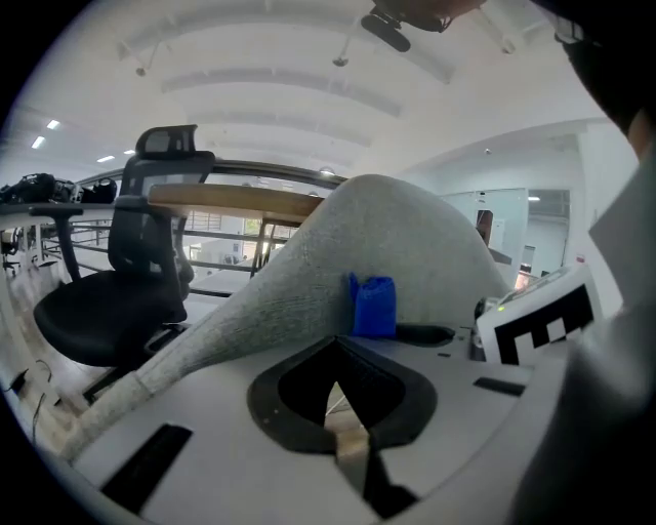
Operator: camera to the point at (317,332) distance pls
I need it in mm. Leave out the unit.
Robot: 122
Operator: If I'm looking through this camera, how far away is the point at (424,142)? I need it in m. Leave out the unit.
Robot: 2.025
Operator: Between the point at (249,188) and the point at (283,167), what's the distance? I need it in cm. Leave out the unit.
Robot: 70.5
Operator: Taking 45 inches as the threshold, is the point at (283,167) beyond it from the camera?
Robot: No
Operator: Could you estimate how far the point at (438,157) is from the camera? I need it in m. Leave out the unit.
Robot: 1.933
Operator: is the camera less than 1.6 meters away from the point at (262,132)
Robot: No
